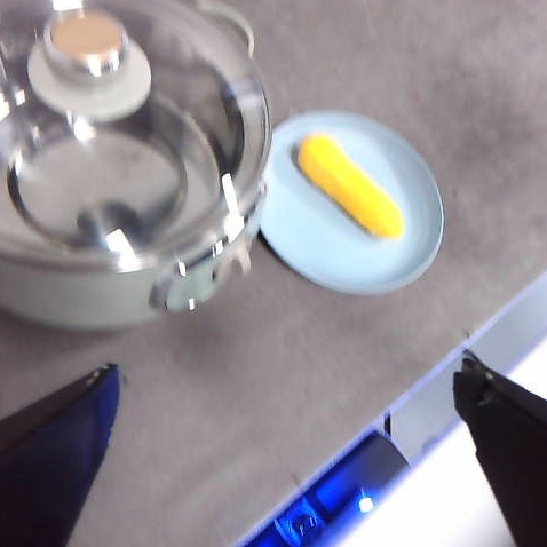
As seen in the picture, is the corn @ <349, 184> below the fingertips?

No.

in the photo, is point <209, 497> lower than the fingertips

Yes.

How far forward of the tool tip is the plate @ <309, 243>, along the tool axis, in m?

0.362 m along the approach axis.

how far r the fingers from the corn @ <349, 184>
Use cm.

Approximately 39.3 cm.

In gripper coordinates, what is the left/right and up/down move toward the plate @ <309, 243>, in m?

To line the gripper up with the plate @ <309, 243> in its own frame, it should move 0.020 m to the right and 0.076 m down.

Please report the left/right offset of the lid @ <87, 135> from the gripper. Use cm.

Roughly 17.2 cm to the left for the lid @ <87, 135>.

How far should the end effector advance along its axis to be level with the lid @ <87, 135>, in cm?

Roughly 34.4 cm.

